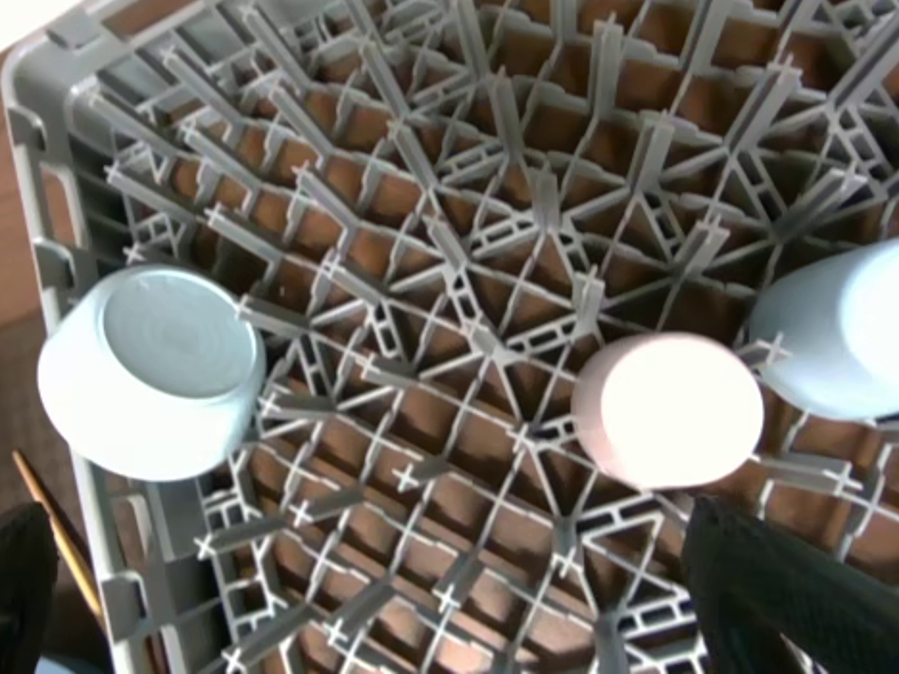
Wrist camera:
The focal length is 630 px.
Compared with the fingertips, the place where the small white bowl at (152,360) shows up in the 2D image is higher.
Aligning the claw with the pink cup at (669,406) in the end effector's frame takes 11 centimetres to the right and 6 centimetres down.
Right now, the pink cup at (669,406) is 18 centimetres from the gripper tips.
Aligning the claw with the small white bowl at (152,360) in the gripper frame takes 11 centimetres to the left and 7 centimetres down.
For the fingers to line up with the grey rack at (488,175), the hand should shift 7 centimetres to the right.
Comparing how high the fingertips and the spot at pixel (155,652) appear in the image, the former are higher.
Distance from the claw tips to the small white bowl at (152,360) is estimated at 23 centimetres.
